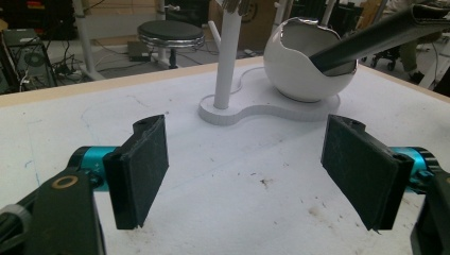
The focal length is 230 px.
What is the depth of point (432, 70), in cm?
238.7
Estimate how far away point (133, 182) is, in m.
0.07
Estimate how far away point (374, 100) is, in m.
0.43
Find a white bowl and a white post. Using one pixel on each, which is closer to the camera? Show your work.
White bowl: at (298, 39), depth ≈ 36.0 cm
White post: at (231, 18), depth ≈ 23.6 cm
Depths: 23.6 < 36.0
Closer to the camera: white post
